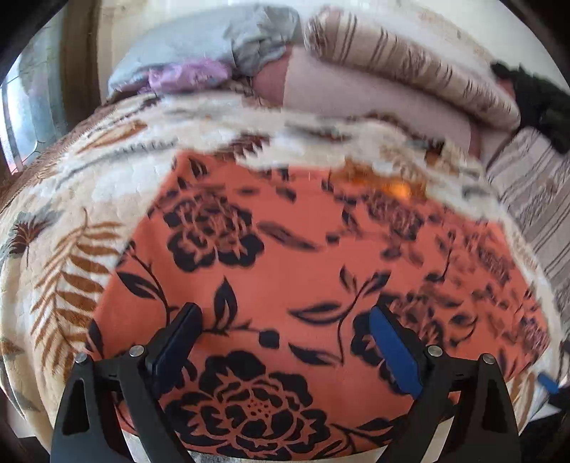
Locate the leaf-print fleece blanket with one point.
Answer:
[71,221]

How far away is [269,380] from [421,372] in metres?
0.073

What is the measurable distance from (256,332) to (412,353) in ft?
0.264

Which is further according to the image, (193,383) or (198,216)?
(198,216)

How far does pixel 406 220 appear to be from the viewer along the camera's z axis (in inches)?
8.24

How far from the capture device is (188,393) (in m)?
0.084

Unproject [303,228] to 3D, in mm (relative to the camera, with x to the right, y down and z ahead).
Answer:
(15, -13, 176)

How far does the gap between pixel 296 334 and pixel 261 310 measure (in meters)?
0.025

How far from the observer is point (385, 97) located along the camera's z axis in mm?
444

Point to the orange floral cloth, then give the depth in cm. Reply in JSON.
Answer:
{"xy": [285, 256], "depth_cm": 15.3}

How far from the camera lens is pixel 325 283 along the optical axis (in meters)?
0.142

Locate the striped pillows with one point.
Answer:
(392, 61)

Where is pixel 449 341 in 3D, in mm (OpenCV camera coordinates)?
(122, 71, 115)

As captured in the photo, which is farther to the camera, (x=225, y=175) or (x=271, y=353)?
(x=225, y=175)

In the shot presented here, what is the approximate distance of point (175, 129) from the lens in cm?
32.4

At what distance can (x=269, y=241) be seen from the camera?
0.526 feet

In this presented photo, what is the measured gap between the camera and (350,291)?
14.0 centimetres

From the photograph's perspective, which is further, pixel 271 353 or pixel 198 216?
pixel 198 216

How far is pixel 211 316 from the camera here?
114 millimetres

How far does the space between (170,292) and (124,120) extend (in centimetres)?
51.5
